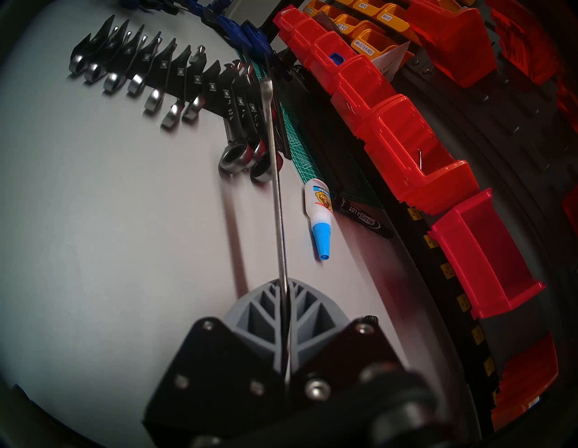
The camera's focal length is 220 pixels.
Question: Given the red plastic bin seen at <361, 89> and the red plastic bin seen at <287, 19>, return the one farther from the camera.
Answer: The red plastic bin seen at <287, 19>

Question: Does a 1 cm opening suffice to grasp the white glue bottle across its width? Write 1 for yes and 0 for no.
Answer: 0

